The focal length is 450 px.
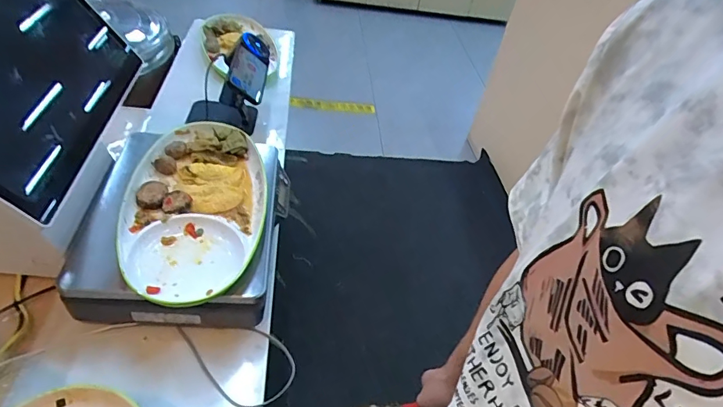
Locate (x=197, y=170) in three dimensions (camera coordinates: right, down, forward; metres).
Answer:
(-0.257, -0.051, 0.701)

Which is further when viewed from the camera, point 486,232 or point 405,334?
point 486,232

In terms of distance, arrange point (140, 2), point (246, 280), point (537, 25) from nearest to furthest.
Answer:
point (246, 280) < point (140, 2) < point (537, 25)

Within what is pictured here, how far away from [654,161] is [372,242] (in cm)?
158.7

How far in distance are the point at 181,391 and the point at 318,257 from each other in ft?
3.51

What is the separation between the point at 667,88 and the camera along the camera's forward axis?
22.9 cm

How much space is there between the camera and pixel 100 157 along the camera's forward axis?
75.1 centimetres

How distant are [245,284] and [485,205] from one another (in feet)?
5.23

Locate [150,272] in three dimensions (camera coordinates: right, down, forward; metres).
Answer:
(-0.269, 0.088, 0.570)

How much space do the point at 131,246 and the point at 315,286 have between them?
3.607 ft

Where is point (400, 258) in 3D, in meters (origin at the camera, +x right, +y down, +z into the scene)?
(0.161, 0.225, 1.835)

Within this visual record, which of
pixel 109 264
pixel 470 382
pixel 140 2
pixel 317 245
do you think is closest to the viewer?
pixel 470 382

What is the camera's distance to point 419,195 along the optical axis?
195.1 centimetres

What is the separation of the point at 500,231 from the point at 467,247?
0.18m

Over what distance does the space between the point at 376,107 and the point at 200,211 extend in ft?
6.73

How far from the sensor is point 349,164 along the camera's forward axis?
2.03 m

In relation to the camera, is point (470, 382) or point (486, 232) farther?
point (486, 232)

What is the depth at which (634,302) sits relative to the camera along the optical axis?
19.2 cm

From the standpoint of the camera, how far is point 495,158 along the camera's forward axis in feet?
7.28

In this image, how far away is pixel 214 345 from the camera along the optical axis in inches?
24.83

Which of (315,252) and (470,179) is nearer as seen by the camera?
(315,252)

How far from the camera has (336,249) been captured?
5.568ft

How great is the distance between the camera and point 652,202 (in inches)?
7.94
